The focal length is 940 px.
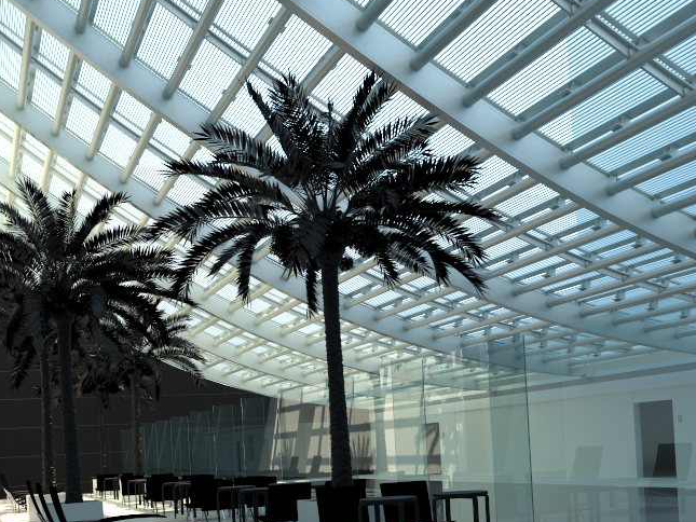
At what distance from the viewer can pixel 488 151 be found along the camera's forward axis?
15.9m

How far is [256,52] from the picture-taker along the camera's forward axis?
54.1 feet

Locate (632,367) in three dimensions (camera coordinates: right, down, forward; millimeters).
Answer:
(2868, 1048, 9301)

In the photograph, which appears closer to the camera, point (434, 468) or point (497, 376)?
point (497, 376)

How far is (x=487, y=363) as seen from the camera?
39.5 ft

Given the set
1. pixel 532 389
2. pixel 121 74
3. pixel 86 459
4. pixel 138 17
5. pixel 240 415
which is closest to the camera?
pixel 532 389

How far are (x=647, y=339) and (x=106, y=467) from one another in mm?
32975

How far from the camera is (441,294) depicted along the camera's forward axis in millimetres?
23153

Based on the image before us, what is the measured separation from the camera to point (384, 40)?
48.1ft

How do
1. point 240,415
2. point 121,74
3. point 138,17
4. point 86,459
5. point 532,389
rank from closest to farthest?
point 532,389, point 138,17, point 121,74, point 240,415, point 86,459

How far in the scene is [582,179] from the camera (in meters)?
15.5

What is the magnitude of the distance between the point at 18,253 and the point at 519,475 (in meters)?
10.4

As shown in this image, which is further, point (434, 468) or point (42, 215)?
point (42, 215)

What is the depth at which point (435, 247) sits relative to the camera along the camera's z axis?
13248 millimetres

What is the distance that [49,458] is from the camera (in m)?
23.0

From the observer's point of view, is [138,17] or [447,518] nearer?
[447,518]

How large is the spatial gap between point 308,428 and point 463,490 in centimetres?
657

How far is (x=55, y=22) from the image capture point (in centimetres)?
1921

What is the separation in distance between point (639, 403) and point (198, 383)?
974 inches

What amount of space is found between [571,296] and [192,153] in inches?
350

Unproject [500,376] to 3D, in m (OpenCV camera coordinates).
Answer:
(1.80, 1.36, 11.04)

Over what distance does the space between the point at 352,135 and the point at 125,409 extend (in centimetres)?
3067

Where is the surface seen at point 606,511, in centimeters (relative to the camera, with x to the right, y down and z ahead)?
(273, 262, 953)
